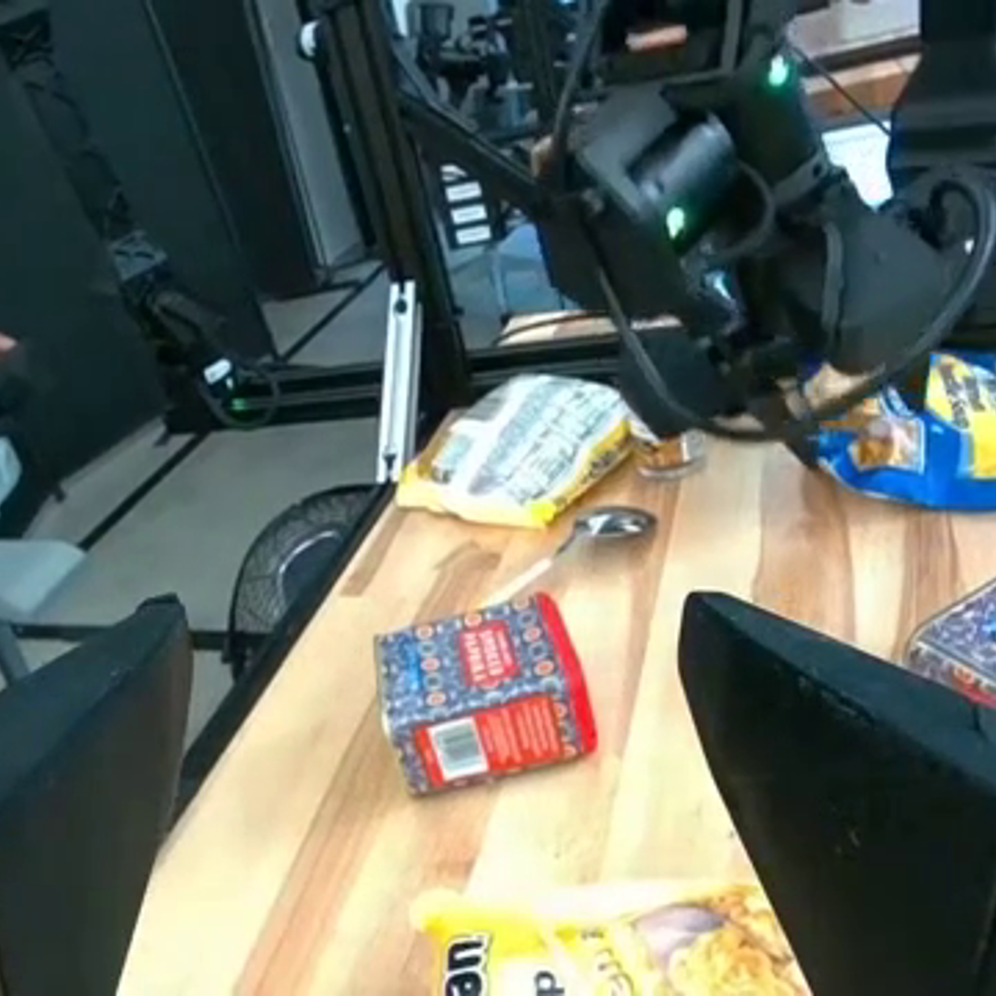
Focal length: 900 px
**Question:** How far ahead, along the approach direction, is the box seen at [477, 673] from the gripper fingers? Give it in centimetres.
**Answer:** 22.2 cm

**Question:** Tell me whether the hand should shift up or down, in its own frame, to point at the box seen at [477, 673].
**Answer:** down

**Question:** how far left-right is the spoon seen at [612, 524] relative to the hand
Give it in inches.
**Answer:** right: 4.8 in

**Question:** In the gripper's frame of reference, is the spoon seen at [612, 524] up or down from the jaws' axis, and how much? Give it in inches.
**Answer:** down: 5.3 in

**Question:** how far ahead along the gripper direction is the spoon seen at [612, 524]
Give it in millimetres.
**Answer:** 359 mm

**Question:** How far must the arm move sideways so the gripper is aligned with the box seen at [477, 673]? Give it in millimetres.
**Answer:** right: 33 mm

